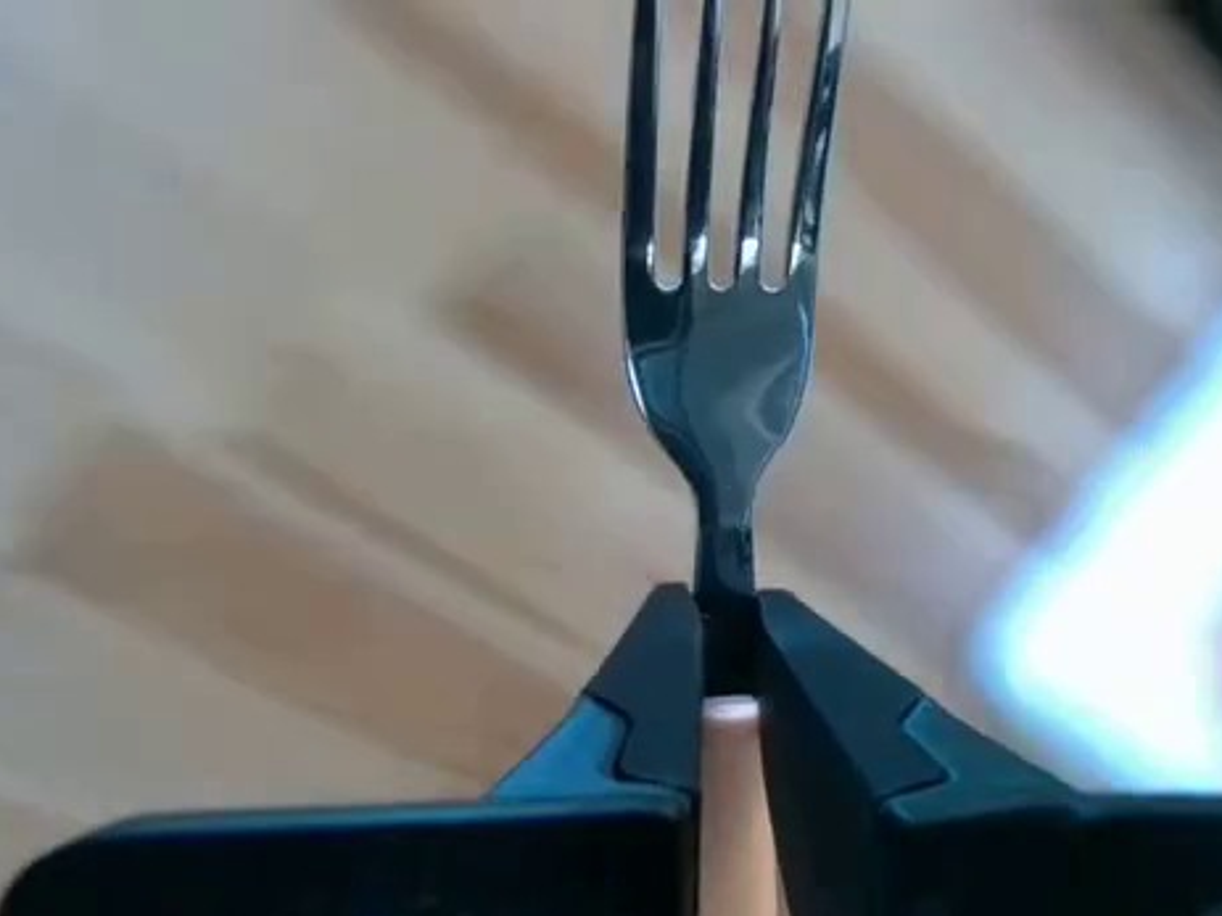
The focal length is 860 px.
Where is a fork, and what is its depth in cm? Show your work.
Location: (719, 339)
Endpoints: (625, 335), (812, 349)
Size in the image = √((812 − 625)² + (349 − 335)²) = 188 px
Physical size ≈ 2.5 cm
Depth = focal length × physical size / size in the image = 860 × 2.5 / 188 = 11.4 cm
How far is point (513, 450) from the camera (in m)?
0.200
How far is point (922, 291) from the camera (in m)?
0.225
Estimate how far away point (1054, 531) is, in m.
0.249
